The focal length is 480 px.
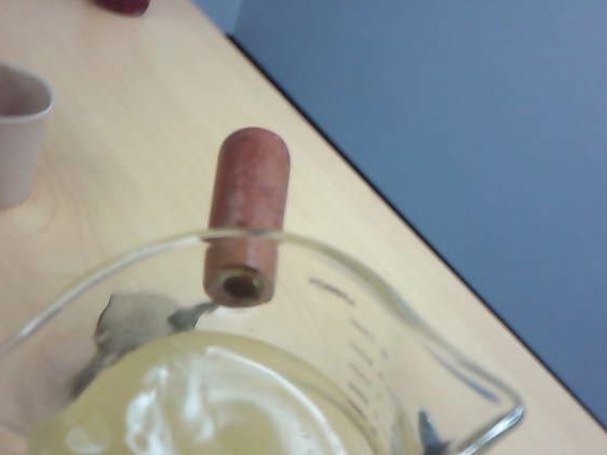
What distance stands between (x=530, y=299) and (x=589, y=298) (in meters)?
0.162

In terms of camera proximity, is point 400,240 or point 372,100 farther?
point 372,100

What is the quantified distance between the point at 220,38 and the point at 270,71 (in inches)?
50.02

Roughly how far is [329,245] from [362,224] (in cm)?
7.3

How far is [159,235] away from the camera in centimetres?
42.9

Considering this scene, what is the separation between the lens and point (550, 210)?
1.400 metres

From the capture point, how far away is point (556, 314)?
4.844 ft

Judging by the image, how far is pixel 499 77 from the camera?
1393 mm

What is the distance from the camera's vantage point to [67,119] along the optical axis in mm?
491

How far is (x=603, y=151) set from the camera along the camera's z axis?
4.165 feet

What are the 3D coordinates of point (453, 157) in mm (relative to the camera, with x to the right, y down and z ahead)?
(478, -223, 1556)

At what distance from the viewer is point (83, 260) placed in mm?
379

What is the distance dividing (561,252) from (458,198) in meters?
0.338

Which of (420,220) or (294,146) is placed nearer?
(294,146)

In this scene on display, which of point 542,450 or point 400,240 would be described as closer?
point 542,450

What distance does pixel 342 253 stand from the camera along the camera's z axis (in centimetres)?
50.3

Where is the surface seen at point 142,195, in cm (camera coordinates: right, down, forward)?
(-15.1, -3.0, 45.6)
